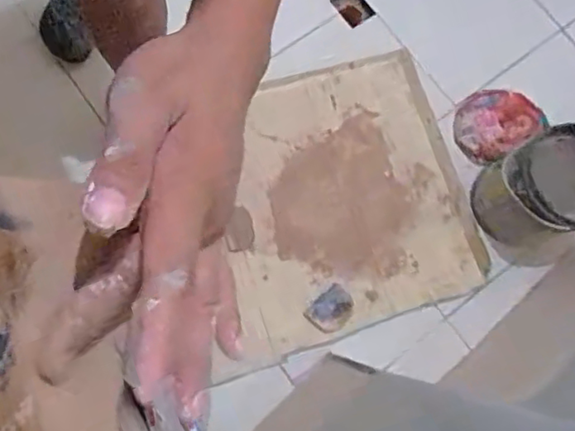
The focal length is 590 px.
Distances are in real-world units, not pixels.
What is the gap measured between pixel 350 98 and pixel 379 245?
30.6cm

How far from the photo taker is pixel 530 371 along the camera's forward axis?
1089 millimetres

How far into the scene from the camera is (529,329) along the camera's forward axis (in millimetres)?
1126

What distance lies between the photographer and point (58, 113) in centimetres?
117.8

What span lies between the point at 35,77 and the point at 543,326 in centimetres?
108.1

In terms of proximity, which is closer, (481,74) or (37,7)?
(37,7)

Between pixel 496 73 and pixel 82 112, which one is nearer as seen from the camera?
pixel 82 112

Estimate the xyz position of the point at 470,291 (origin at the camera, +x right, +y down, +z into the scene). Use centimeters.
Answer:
(33.6, 14.2, 118.3)

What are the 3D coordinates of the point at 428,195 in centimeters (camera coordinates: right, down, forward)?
(26.9, -4.1, 121.4)

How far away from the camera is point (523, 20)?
52.61 inches

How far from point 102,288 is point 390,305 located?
94.7cm

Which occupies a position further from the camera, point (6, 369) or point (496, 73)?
point (496, 73)

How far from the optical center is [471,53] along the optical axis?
1311 millimetres

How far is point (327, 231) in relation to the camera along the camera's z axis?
1.13 metres

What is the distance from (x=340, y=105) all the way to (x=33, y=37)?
646 millimetres

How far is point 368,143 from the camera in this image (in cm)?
121.4

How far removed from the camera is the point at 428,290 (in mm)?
1162

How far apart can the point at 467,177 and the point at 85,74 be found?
76.9 centimetres

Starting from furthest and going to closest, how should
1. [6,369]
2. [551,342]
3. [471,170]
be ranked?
[471,170] > [551,342] > [6,369]

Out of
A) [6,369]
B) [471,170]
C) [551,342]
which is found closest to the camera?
[6,369]

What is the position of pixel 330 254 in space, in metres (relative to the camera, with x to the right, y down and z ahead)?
(0.074, 0.071, 1.134)

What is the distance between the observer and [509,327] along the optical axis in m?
1.15

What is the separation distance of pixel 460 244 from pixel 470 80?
0.36 m
